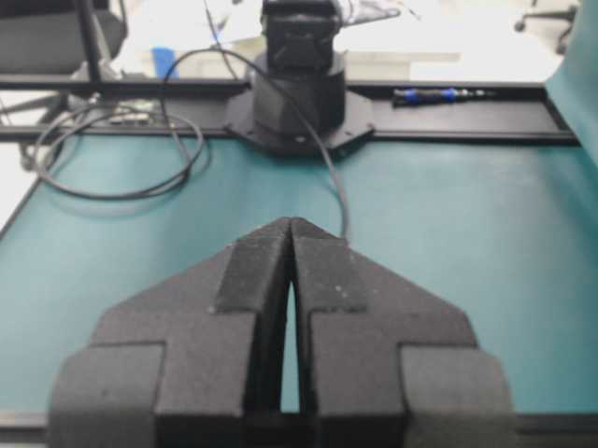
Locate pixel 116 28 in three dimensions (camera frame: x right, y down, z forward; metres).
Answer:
(-0.609, -0.697, 2.066)

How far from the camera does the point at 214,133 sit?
0.82 metres

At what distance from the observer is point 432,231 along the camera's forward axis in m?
0.66

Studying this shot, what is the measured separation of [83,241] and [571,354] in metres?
0.47

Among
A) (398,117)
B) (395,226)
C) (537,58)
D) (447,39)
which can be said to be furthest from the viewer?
(537,58)

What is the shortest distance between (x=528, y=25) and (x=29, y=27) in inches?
125.02

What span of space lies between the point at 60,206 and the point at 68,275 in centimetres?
13.1

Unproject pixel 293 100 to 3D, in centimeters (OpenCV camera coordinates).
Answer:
(-0.2, -16.3, 74.7)

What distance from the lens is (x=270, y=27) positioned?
686 millimetres

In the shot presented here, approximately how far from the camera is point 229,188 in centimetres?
72.0

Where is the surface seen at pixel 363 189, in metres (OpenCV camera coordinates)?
(0.082, -0.051, 0.724)

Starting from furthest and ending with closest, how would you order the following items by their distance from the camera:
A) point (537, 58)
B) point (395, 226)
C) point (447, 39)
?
point (537, 58), point (447, 39), point (395, 226)

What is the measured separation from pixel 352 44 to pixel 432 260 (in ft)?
2.83

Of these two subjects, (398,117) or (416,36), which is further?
(416,36)

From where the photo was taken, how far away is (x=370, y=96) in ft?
3.13

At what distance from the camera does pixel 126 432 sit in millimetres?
66

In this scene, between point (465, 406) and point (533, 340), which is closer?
point (465, 406)

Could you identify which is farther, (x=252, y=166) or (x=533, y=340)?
(x=252, y=166)

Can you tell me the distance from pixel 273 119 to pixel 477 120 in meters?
0.32

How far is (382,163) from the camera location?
78.7cm

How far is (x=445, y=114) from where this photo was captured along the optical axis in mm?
905

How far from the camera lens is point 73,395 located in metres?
0.07

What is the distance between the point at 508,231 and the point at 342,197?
186 millimetres
